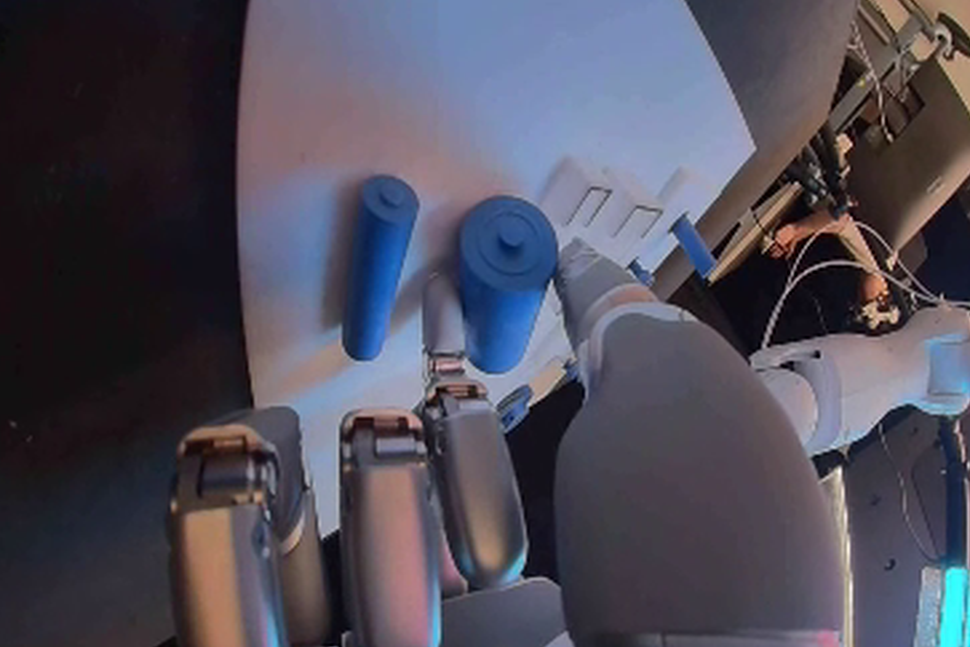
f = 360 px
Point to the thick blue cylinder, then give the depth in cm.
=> (503, 279), 11.9 centimeters
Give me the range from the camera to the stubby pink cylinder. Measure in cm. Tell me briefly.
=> I can't tell, because I don't see any stubby pink cylinder.
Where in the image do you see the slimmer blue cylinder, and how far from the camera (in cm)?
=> (375, 260), 8.1 centimeters
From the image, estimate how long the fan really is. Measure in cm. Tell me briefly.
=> No fan in view, so I can't say.
